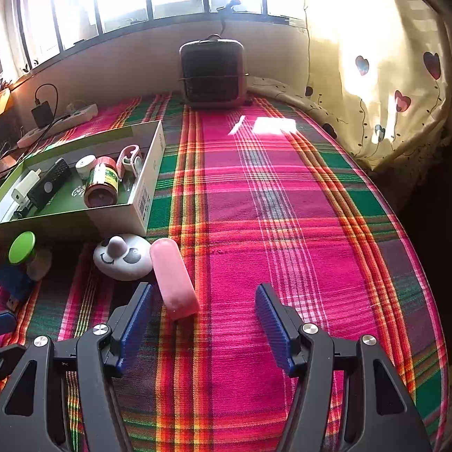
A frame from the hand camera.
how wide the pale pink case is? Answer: 1.8 centimeters
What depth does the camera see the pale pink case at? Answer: 11.4 centimeters
